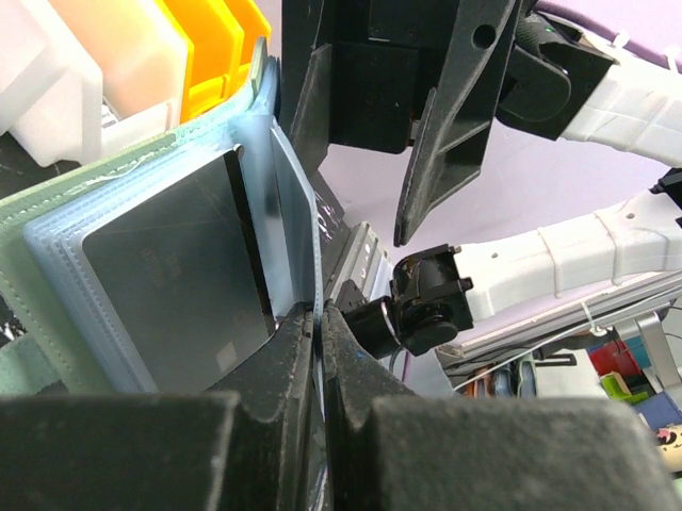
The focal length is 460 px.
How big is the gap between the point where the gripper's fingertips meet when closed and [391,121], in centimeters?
11.7

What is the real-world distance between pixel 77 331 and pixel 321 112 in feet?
0.453

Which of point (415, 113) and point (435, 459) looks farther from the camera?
point (415, 113)

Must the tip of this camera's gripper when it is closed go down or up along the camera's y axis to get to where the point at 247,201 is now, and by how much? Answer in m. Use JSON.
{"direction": "up", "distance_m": 0.036}

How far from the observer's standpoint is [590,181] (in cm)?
67.2

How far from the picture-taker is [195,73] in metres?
0.444

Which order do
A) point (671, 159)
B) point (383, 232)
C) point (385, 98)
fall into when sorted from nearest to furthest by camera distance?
point (385, 98) → point (671, 159) → point (383, 232)

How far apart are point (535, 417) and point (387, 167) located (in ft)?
2.294

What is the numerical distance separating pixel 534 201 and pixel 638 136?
15.23 inches

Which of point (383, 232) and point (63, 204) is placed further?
point (383, 232)

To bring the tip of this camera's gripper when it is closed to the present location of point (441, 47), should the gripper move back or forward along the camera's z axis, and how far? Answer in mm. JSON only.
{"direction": "forward", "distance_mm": 51}

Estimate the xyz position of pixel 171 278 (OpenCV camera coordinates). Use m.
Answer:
(-0.047, 0.006, 0.126)

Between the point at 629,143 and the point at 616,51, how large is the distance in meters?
0.065

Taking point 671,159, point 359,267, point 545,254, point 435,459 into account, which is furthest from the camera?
point 359,267

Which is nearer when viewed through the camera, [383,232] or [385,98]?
[385,98]

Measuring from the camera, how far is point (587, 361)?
290.1 centimetres

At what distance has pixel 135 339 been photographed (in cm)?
11.8

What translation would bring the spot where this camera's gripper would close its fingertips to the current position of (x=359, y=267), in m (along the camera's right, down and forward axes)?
(0.034, -0.001, 0.518)

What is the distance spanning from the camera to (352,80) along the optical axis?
214 millimetres

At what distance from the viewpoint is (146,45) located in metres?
0.316

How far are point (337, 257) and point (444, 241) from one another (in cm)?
21.7

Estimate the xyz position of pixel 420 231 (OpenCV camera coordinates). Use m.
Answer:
(0.129, -0.039, 0.763)

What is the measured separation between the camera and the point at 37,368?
19.7 cm

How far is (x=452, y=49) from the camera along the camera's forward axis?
0.170 m

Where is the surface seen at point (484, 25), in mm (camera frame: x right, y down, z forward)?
(52, -84, 170)

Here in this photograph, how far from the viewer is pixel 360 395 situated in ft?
0.254

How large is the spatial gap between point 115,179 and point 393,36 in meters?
0.142
